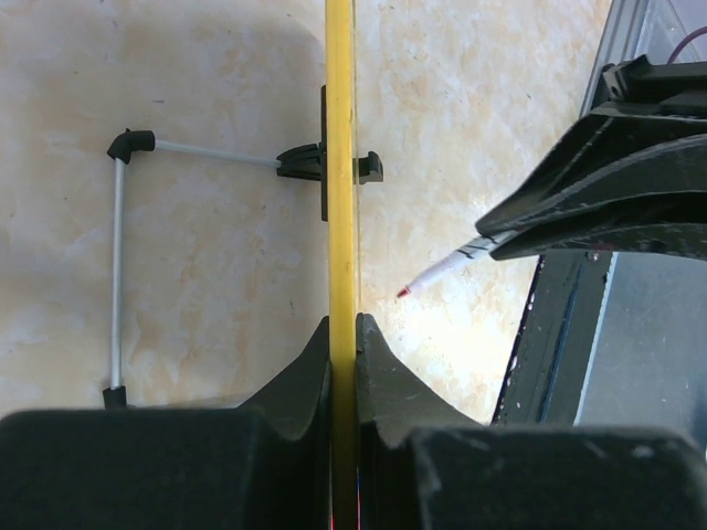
The surface at column 443, row 283 appears at a camera distance of 398 millimeters.
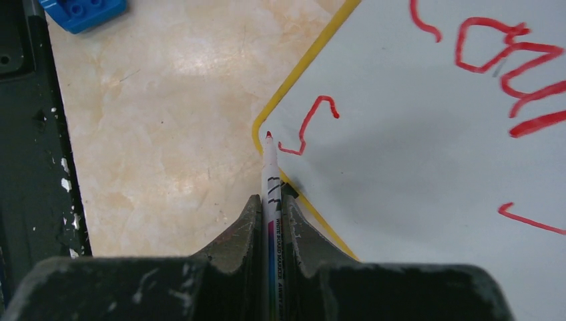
The surface at column 540, row 15 appears at a camera distance of 102 millimeters.
